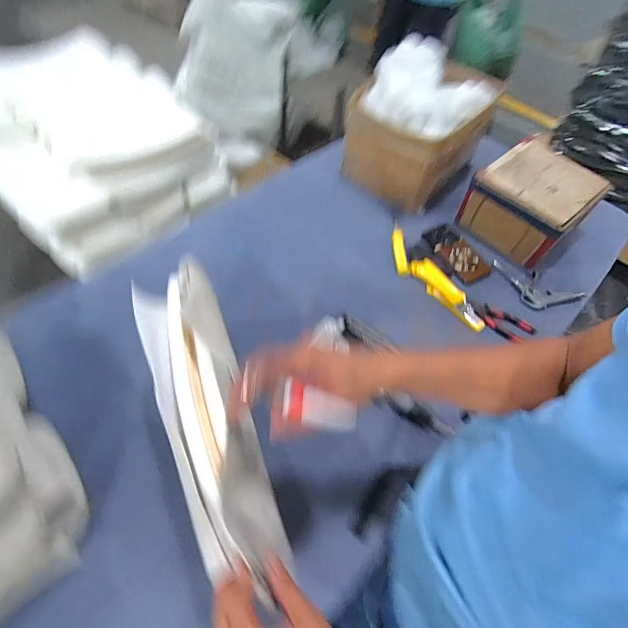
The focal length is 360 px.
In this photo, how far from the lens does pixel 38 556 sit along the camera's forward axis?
17.30 inches

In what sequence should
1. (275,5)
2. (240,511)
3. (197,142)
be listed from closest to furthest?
(240,511) < (197,142) < (275,5)

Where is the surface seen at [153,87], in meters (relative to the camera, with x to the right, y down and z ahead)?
(-0.591, -0.836, 1.314)

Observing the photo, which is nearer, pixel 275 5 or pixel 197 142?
pixel 197 142

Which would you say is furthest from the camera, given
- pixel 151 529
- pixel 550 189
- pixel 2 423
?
pixel 550 189

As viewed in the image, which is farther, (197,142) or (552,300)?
(197,142)

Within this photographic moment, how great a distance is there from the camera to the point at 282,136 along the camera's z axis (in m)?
2.006

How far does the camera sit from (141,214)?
1281 mm

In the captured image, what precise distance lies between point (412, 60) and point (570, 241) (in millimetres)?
555

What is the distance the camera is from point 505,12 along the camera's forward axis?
1910 mm

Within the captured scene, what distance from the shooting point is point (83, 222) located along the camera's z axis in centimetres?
119.2

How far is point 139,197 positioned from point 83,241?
258 millimetres

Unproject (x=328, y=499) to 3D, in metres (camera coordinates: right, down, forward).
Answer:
(0.023, 0.290, 0.557)

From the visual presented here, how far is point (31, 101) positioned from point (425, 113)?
1390mm

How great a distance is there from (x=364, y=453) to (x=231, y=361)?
11.78 inches

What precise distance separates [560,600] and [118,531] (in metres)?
0.535

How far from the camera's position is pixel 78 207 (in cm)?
114.9

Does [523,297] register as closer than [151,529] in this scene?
No

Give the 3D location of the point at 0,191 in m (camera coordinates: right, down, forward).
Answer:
(-1.100, -0.429, 1.248)

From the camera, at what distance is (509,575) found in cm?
25.4

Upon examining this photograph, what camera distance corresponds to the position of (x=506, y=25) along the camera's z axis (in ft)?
6.604

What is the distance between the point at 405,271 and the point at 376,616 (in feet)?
1.949

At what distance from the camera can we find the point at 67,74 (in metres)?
1.248
